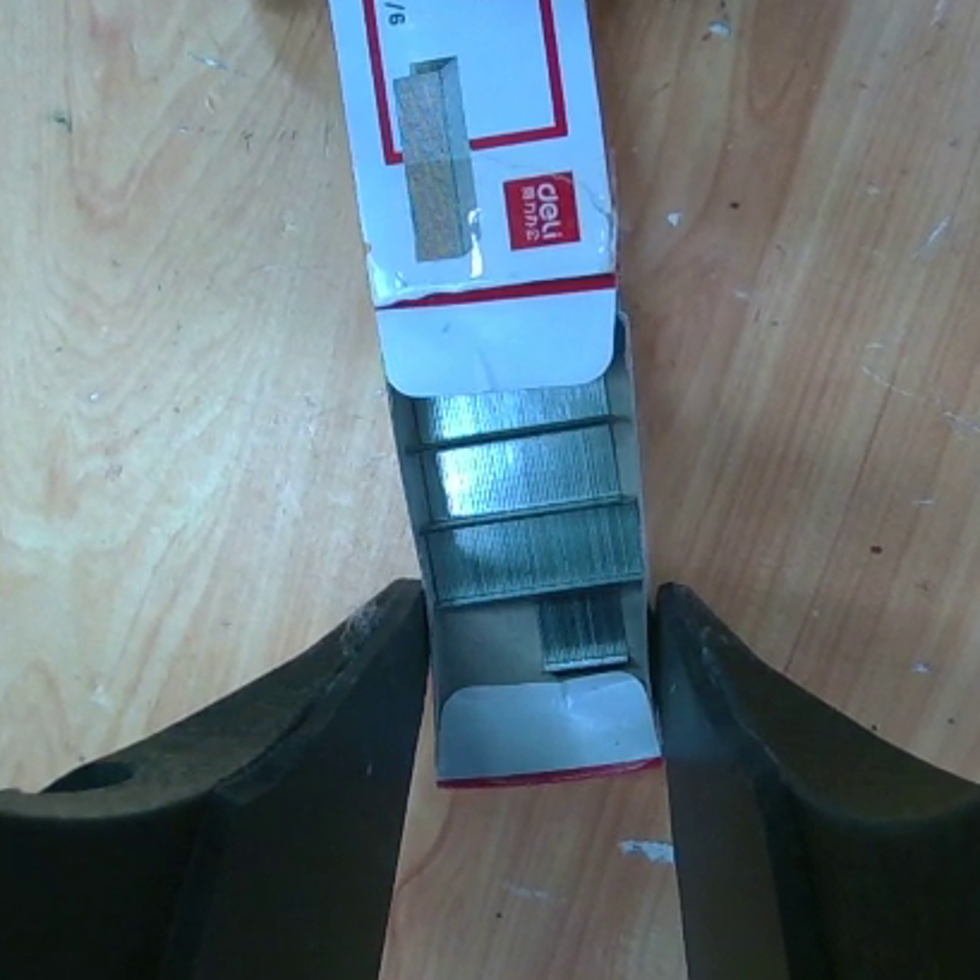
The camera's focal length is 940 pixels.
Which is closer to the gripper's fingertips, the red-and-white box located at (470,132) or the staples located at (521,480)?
staples

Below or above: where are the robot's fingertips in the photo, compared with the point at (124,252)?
below

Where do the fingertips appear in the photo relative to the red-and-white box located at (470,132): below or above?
below

